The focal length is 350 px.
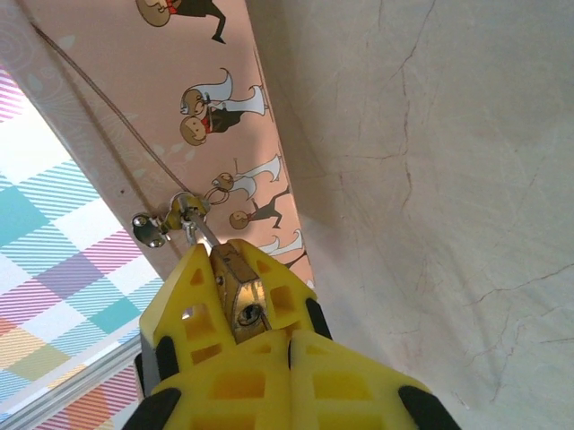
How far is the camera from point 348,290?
0.943 ft

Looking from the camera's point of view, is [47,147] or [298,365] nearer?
[298,365]

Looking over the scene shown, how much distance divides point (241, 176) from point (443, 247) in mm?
100

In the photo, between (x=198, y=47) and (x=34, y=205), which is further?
(x=34, y=205)

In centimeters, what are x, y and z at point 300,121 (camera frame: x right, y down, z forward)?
(1.0, -5.5, 20.4)

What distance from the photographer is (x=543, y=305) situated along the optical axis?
12.2cm

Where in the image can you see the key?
[264, 323]

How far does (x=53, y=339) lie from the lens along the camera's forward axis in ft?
2.418

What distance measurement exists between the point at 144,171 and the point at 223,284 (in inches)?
2.71

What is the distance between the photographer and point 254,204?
0.630 feet

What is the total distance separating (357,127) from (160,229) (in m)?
0.105

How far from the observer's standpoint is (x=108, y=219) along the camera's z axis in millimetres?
643

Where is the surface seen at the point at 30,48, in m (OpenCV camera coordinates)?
(-0.083, -0.055, 0.115)

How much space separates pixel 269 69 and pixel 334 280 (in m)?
0.182

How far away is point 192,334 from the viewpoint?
0.371ft

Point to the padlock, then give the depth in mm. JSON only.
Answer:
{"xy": [240, 296], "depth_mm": 110}

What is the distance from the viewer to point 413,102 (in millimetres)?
125

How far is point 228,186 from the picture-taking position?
0.583 feet

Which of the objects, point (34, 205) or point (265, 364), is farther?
point (34, 205)
